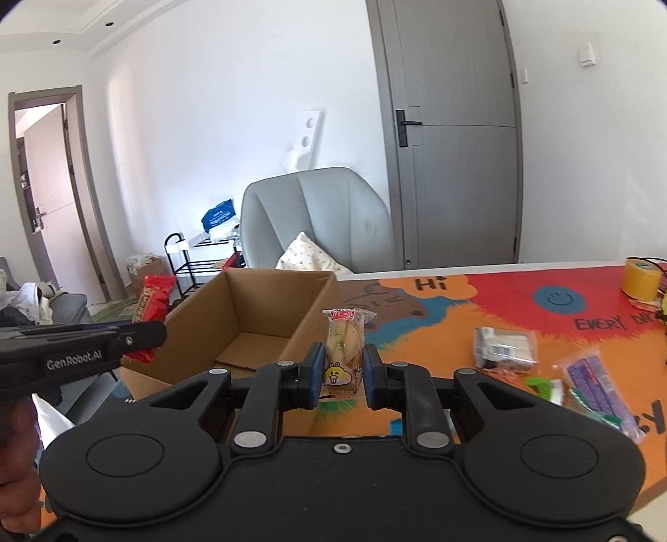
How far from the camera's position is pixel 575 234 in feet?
3.672

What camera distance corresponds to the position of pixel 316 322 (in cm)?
28.8

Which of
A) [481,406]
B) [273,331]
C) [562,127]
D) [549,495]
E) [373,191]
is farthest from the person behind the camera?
[562,127]

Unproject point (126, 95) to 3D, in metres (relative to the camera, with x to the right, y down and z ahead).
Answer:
(-1.771, -1.469, 1.766)

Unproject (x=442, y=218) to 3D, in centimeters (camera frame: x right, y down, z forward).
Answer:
(63.5, -36.2, 190.7)

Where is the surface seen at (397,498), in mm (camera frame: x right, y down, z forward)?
(9, 37, 41)

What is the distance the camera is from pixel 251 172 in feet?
6.404

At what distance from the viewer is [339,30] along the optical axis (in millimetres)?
1476

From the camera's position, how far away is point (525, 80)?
4.347 ft

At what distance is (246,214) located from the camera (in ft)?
2.801

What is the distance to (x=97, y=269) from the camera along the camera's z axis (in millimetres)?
2234

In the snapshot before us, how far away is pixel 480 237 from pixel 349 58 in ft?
4.662

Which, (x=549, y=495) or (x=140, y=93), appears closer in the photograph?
(x=549, y=495)

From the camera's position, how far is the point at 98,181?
198.2 cm

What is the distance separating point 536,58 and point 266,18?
5.412 feet

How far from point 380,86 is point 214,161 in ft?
4.002

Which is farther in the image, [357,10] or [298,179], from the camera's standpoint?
[357,10]

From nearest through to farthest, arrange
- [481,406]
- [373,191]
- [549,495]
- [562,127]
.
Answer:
1. [549,495]
2. [481,406]
3. [373,191]
4. [562,127]

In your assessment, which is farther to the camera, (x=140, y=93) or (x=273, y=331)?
(x=140, y=93)

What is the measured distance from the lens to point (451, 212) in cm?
188.1

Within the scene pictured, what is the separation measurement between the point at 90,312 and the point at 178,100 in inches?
81.18

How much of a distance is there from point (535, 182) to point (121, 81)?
3.149 m

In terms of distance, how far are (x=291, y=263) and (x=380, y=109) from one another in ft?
4.219
